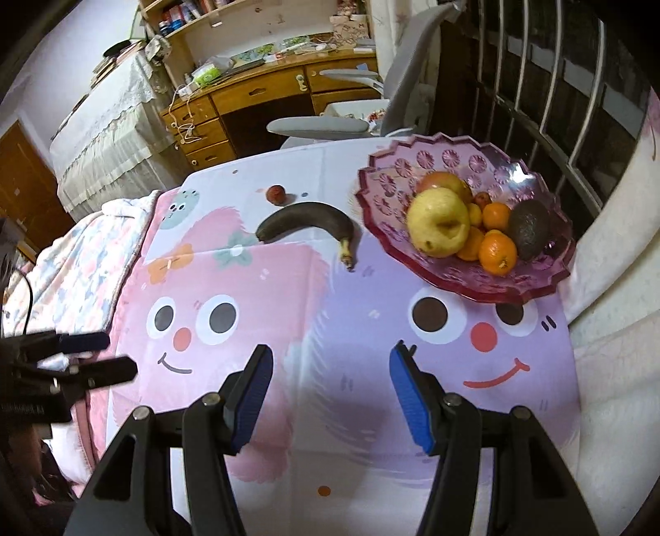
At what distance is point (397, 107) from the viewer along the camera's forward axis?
47.0 cm

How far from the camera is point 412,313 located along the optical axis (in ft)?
0.839

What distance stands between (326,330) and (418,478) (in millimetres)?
182

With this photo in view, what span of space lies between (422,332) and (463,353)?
0.165ft

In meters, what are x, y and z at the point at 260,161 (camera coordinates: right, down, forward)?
(-0.143, -0.249, 0.456)

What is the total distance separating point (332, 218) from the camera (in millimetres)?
308

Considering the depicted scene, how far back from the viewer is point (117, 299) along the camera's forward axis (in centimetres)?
52.5

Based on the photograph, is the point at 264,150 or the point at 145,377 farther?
the point at 264,150

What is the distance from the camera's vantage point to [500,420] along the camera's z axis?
0.213 ft

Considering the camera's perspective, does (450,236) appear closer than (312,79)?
Yes

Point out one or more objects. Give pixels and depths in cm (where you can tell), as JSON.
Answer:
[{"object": "blackened curved banana", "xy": [305, 220], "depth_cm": 32.4}, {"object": "small red fruit", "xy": [275, 193], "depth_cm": 35.4}, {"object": "scalloped pink glass bowl", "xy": [536, 289]}]

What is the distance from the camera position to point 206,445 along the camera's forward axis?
5.4 centimetres

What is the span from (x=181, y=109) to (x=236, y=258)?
1227 millimetres

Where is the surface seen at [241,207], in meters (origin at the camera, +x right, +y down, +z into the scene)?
(-0.151, -0.129, 0.391)

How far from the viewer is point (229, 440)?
6.2cm

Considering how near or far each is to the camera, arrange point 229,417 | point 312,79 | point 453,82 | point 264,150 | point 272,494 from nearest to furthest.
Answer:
1. point 229,417
2. point 272,494
3. point 453,82
4. point 312,79
5. point 264,150

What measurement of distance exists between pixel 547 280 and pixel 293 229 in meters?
0.316

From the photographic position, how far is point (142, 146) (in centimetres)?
97.7
